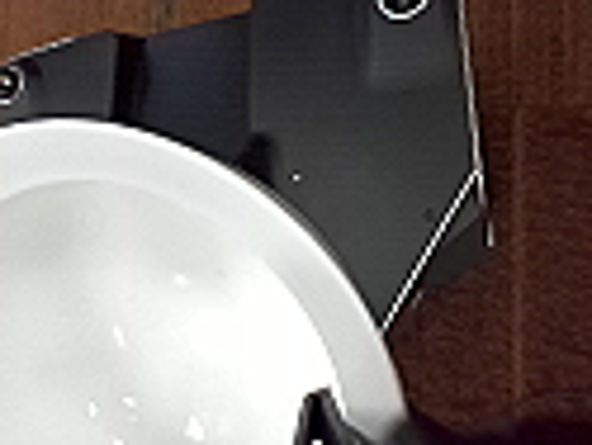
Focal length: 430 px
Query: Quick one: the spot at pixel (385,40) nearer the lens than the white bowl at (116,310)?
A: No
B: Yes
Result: A
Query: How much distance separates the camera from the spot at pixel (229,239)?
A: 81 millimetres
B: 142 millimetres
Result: B
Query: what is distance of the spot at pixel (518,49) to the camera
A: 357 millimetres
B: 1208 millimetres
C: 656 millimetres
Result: C
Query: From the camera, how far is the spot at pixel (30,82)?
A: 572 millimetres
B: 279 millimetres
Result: A
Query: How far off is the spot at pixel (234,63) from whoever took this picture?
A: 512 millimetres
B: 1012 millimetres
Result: A
